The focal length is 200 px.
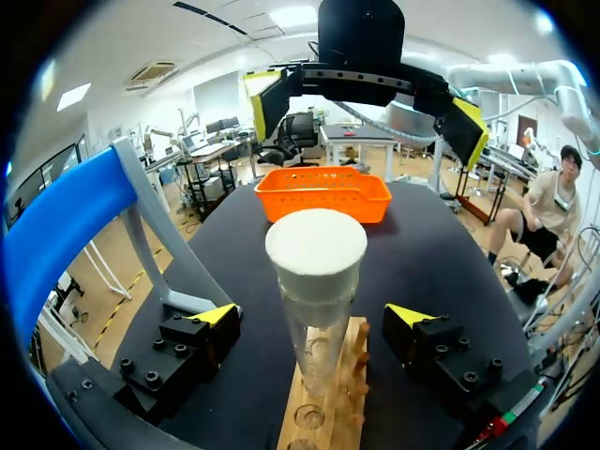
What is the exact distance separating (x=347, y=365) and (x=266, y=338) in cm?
11.0

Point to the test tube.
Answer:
[314, 328]

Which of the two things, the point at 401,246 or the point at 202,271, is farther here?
the point at 401,246

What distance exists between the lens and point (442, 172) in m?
2.980

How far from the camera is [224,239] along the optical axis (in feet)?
1.382

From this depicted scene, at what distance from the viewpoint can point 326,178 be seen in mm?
512

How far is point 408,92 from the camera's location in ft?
0.362

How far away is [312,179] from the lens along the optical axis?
0.516 metres

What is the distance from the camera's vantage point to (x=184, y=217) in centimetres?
223.4

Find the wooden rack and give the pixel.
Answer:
(333, 412)

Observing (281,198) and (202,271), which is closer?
(202,271)

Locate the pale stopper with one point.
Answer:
[316, 254]

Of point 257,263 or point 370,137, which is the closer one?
point 257,263

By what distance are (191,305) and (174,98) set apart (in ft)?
20.670

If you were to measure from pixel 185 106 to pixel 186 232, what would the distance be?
4.910 metres

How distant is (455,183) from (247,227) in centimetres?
341.6

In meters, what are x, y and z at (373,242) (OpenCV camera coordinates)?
(0.126, 0.016, 0.381)

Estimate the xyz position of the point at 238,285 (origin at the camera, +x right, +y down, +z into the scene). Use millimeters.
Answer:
(-119, 86, 312)

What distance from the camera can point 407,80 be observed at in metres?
0.101

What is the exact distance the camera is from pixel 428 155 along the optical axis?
384.5cm
